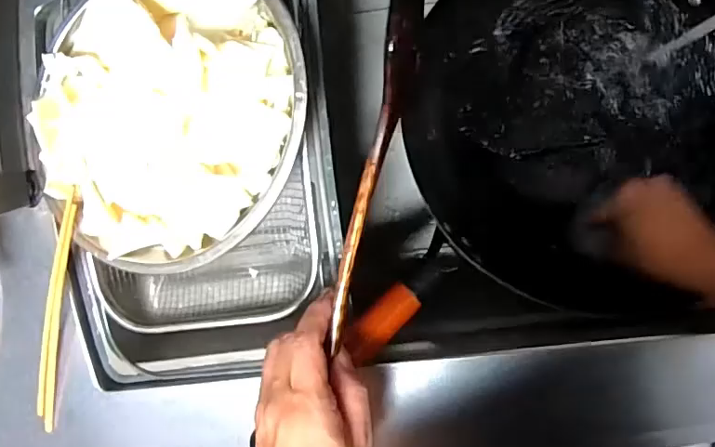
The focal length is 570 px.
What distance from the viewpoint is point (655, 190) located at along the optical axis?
41.4cm

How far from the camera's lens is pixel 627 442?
543 mm

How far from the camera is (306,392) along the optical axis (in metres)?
0.340

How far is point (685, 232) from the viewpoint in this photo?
0.369m

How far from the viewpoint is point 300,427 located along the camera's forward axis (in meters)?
0.334

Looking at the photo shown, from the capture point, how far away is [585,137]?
0.545m

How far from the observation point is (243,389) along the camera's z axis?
0.468m
